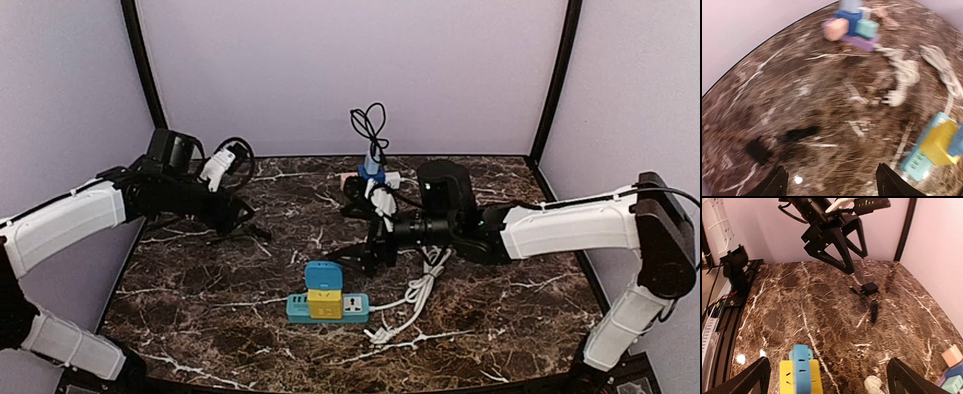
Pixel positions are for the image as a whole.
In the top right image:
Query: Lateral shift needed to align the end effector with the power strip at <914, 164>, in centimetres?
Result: Right: 15.4cm
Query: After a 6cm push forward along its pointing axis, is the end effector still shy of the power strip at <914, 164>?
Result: Yes
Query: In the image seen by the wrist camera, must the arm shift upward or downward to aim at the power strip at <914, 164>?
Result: Down
